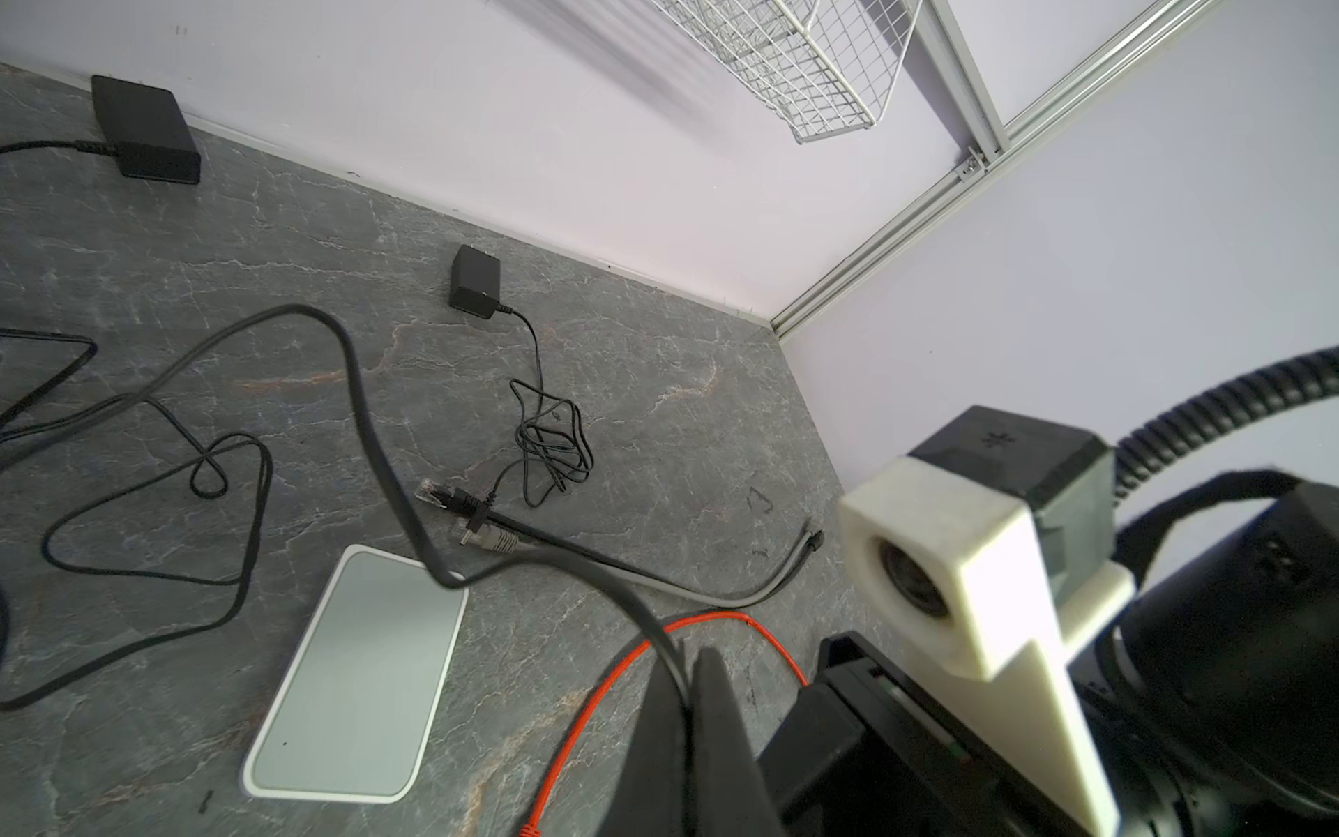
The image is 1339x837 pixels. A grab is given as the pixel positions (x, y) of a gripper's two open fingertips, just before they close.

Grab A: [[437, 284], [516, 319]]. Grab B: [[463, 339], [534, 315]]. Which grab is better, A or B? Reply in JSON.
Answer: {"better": "A", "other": "slips"}

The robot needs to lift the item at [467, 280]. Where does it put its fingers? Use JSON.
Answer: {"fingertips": [[436, 262], [520, 317]]}

